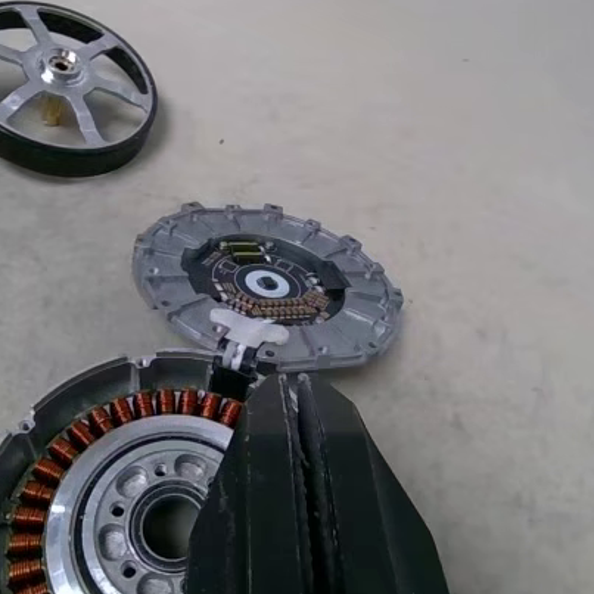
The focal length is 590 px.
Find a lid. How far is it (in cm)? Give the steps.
Location: (280, 294)
Endpoints: (138, 283), (400, 293)
Apparent span = sqrt((400 - 138)^2 + (293 - 283)^2) = 262 px
Physical span ≈ 7.3 cm
Depth = focal length * physical span / apparent span = 590 * 7.3 / 262 = 16.4 cm
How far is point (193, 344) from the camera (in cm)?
15.4
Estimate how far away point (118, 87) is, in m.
0.209
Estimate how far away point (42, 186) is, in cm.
18.4
